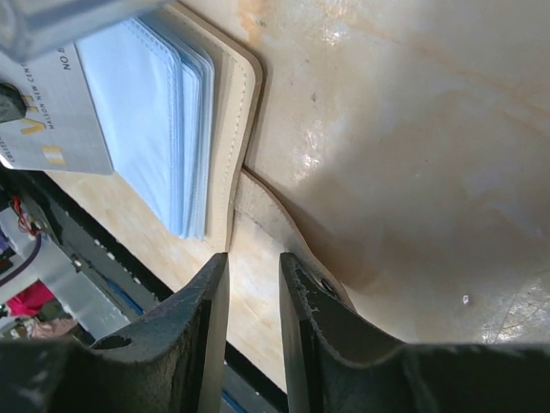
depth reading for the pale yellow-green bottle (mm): not visible
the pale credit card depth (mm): 173
